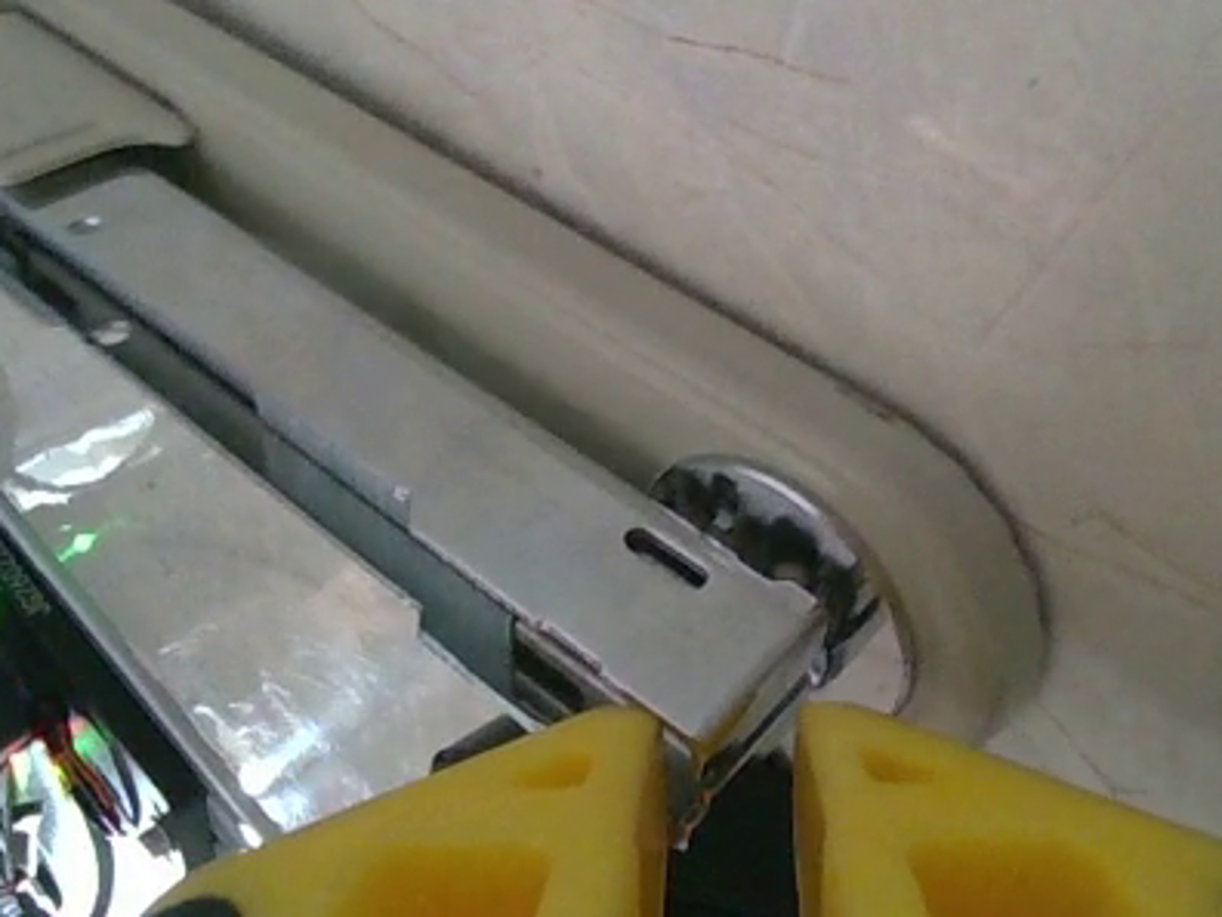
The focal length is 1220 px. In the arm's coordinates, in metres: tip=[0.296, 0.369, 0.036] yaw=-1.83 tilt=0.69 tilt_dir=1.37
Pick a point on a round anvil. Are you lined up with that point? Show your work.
Round anvil: at (803, 538)
Spot straight below the gripper: (730, 767)
Error right in the picture ≈ -0.002 m
Error up in the picture ≈ 0.014 m
Picture right, in the arm's axes = (cos(yaw), sin(yaw)) = (cos(-1.83), sin(-1.83)) = (-0.256, -0.967)
Picture up, in the arm's axes = (-sin(yaw), cos(yaw)) = (0.967, -0.256)
Move = error right × picture right + error up × picture up = -0.002 × (-0.256, -0.967) + 0.014 × (0.967, -0.256) = (0.014, -0.002) m
Goal = tip + move = (0.296, 0.369) + (0.014, -0.002) = (0.310, 0.367) m
Length of the move = √(0.014² + (-0.002)²) = 0.014 m
Lined up (within 0.02 m)? 0.014 < 0.02, so yes
